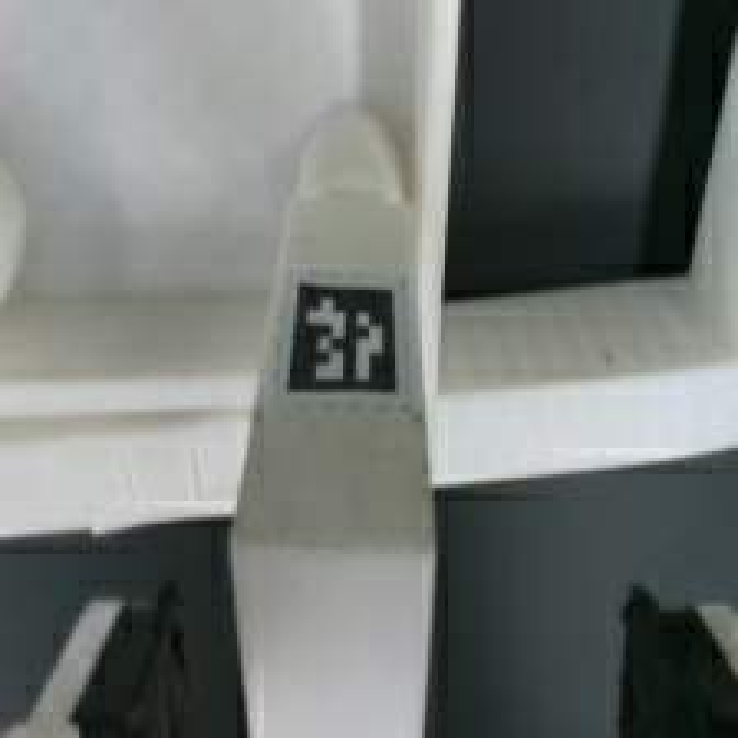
From this vantage point, how far off is point (74, 416)? Tell me briefly.
Answer: Maybe 5.9 in.
How far does point (469, 347) lie from the point of view of this shot? Tell me briefly.
Answer: Depth: 6.5 in.
Which is at less depth: point (565, 597) or point (604, 169)? Tell me briefly.
Answer: Point (604, 169), I think.
Is point (136, 103) or point (400, 673) the nearer one? Tell me briefly.
Answer: point (400, 673)
Point (456, 149) is how far from the camera? Answer in a sentence.
Answer: It's roughly 6.3 in from the lens.
